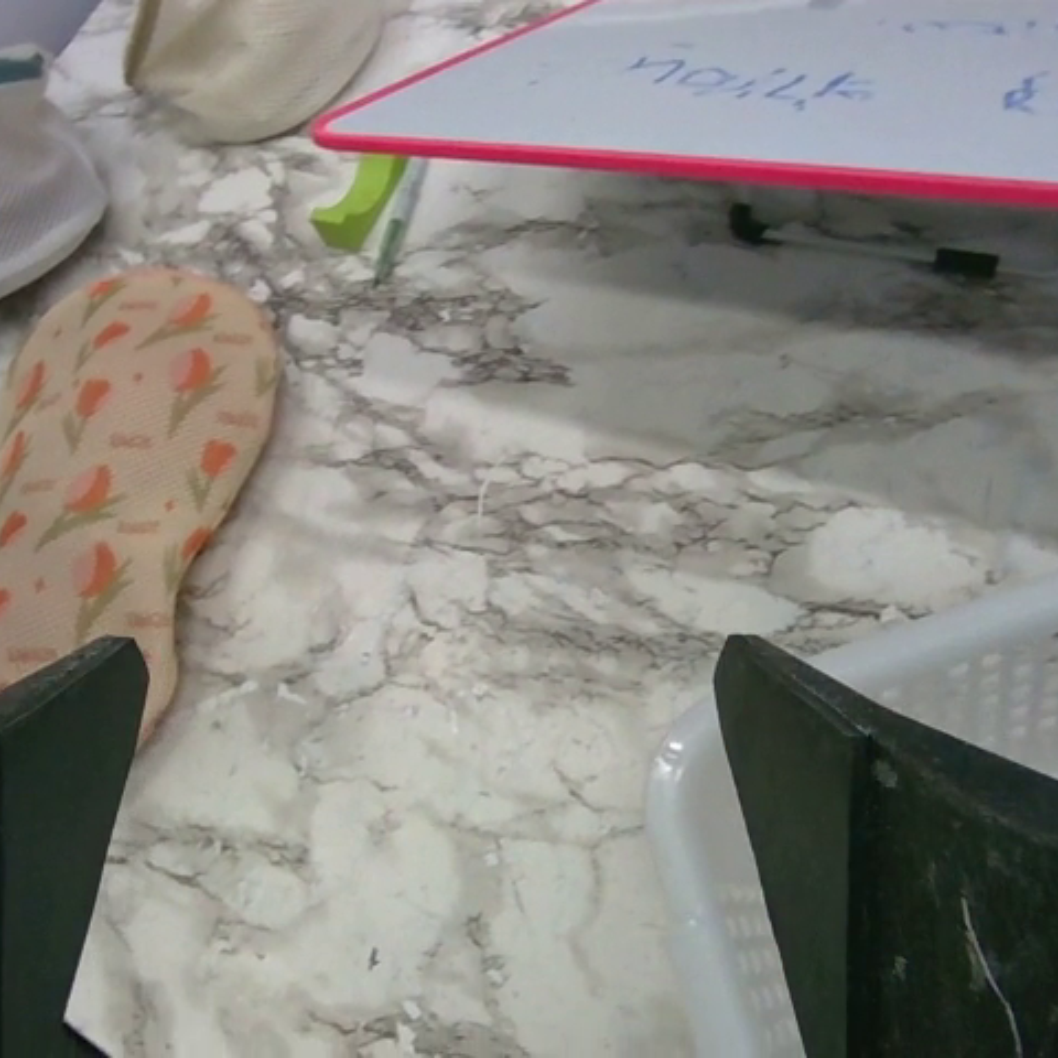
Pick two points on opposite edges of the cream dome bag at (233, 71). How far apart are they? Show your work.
Physical size ≈ 15.0 cm
Endpoints: (124, 71), (358, 71)
Apparent size = 358 − 124 = 234 px
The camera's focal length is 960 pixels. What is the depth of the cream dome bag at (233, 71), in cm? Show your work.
Depth = focal length × physical size / apparent size = 960 × 15.0 / 234 = 61.5 cm
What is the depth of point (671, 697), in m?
0.405
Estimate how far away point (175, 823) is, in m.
0.455
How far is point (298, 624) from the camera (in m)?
0.478
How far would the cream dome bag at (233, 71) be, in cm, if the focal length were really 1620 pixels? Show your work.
Depth = focal length × physical size / apparent size = 1620 × 15.0 / 234 = 103.8 cm
